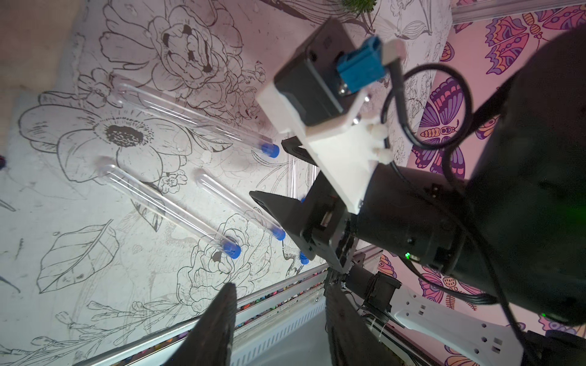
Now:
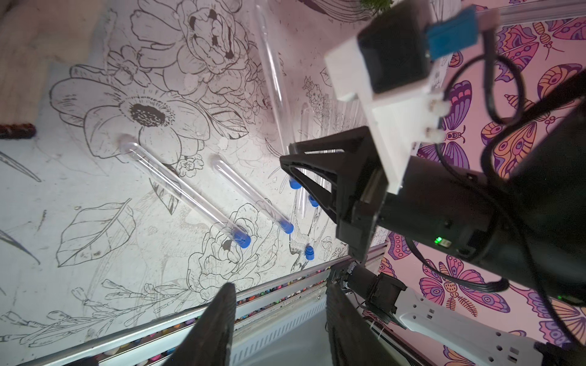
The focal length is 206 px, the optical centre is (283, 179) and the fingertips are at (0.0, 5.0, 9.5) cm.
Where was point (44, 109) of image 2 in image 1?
[13, 138]
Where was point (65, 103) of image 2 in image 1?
[35, 130]
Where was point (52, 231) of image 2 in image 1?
[31, 259]
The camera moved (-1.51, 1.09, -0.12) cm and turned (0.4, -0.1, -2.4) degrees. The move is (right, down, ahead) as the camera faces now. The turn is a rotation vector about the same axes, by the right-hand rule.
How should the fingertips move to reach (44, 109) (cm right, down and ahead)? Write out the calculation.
Same point in image 1: (13, 138)
Lens distortion: small
Without the rotation = (13, 138) rotated by (-0.4, 0.1, 2.4) degrees = (16, 128)
Shift in x = 16 − 44 = -28 px
Pixels from centre = 16 − 283 = -267 px
Depth = (focal length × move right − pixels from centre × move ahead) / shift = (206 × (-1.51) − (-267) × (-0.12)) / (-28) = (-311.06 − 32.04) / (-28) = -343.1 / (-28) = 12.3 cm
Right of the camera ≈ -14.4 cm
Down from the camera ≈ -3.9 cm
Offset = (right, down, depth) − fingertips = (-14.4, -3.9, 12.3) − (0.0, 5.0, 9.5) = (-14.4, -8.9, 2.8) cm
Between the fingers? no
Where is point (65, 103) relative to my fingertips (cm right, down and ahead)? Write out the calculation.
Same point in image 1: (35, 130)
Lens distortion: small
Without the rotation = (35, 130) rotated by (-0.4, 0.1, 2.4) degrees = (39, 121)
Shift in x = 39 − 65 = -26 px
Pixels from centre = 39 − 283 = -244 px
Depth = (focal length × move right − pixels from centre × move ahead) / shift = (206 × (-1.51) − (-244) × (-0.12)) / (-26) = (-311.06 − 29.28) / (-26) = -340.34 / (-26) = 13.1 cm
Right of the camera ≈ -13.9 cm
Down from the camera ≈ -4.6 cm
Offset = (right, down, depth) − fingertips = (-13.9, -4.6, 13.1) − (0.0, 5.0, 9.5) = (-13.9, -9.6, 3.6) cm
Between the fingers? no
